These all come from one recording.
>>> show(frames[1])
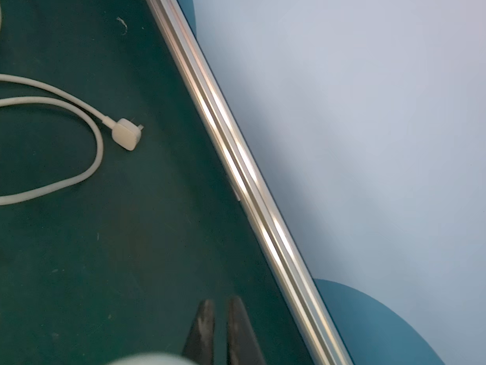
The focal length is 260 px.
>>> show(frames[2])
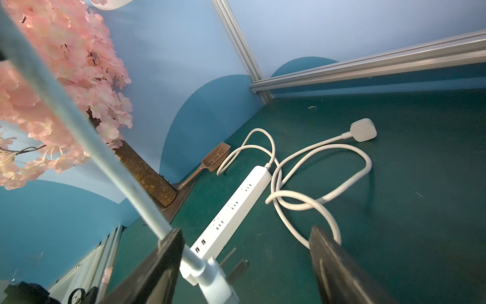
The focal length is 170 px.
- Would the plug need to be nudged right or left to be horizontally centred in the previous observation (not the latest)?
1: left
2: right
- 2: right
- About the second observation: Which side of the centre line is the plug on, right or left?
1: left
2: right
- 2: right
